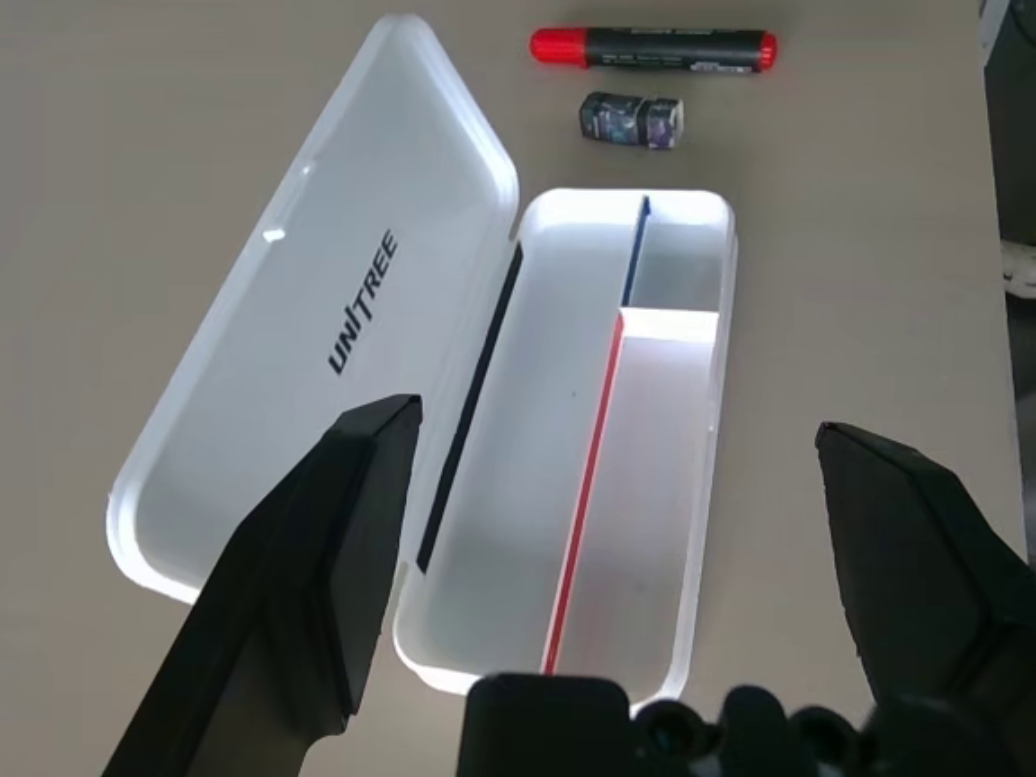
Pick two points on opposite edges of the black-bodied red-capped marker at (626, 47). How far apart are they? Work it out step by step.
Physical size ≈ 12.3 cm
Edge pixels: (531, 44), (775, 53)
Size in pixels = sqrt((775 - 531)^2 + (53 - 44)^2) = 244 px
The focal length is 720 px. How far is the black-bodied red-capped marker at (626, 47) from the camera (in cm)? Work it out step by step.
Distance = focal length * physical size / size in pixels = 720 * 12.3 / 244 = 36.3 cm
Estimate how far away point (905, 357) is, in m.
0.247
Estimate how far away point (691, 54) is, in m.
0.341
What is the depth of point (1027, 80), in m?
1.336
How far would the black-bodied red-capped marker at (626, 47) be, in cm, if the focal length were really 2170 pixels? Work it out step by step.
Distance = focal length * physical size / size in pixels = 2170 * 12.3 / 244 = 109.4 cm
